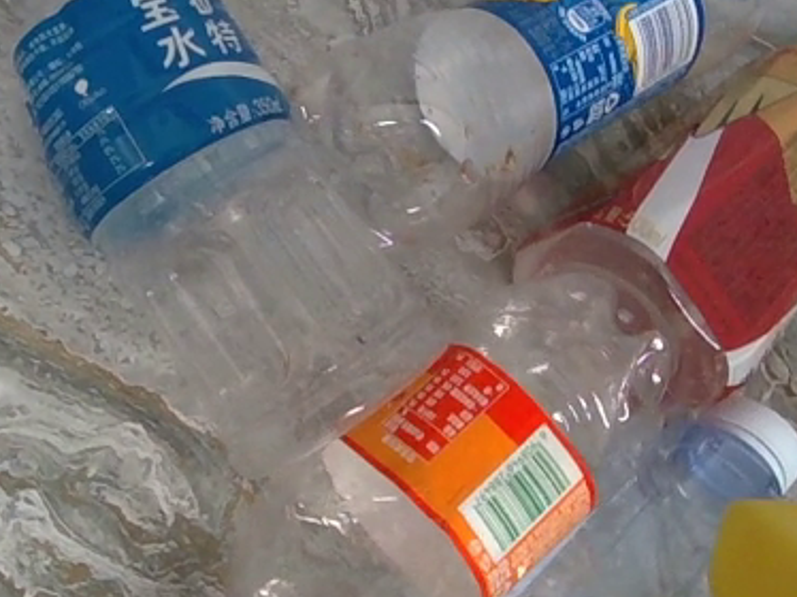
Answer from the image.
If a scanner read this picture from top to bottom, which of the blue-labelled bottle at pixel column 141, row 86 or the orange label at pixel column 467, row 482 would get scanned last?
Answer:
the orange label
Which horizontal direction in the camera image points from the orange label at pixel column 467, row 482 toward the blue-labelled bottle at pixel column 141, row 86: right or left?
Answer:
left
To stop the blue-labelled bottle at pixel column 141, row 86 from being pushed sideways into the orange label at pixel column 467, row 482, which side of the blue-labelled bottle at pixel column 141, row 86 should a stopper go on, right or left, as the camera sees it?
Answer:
right
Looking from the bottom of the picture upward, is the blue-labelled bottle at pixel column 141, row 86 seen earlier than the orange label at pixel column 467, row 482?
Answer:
no
